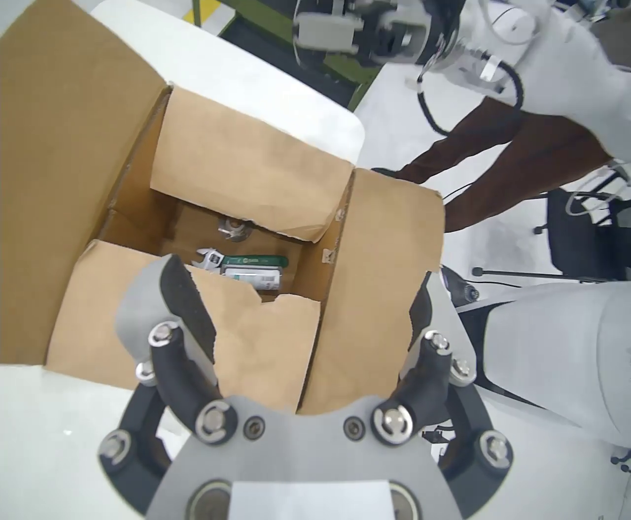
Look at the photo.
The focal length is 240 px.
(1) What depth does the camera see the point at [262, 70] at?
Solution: Somewhere near 47.5cm.
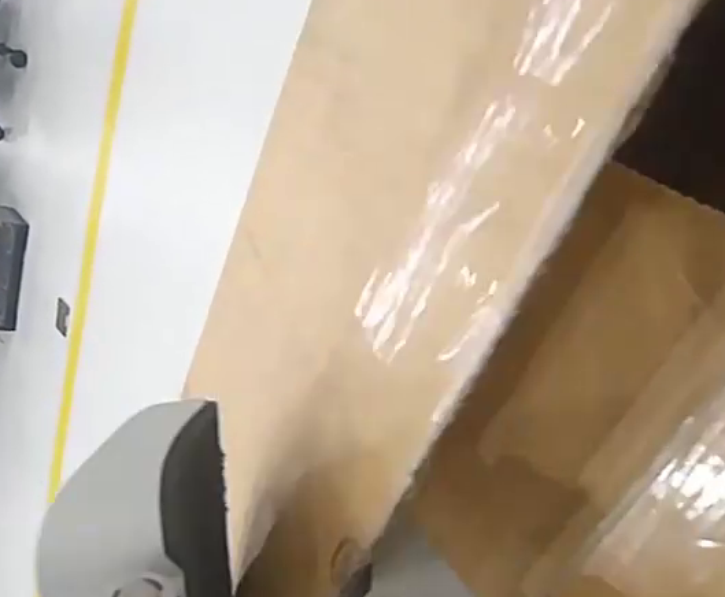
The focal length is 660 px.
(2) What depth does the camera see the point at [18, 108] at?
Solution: Somewhere near 276.6cm.
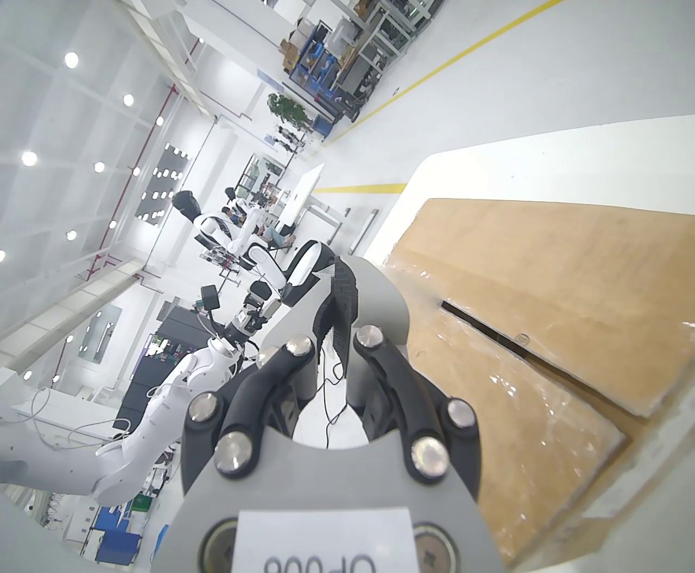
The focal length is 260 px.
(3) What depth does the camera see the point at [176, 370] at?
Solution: Somewhere near 55.9cm.
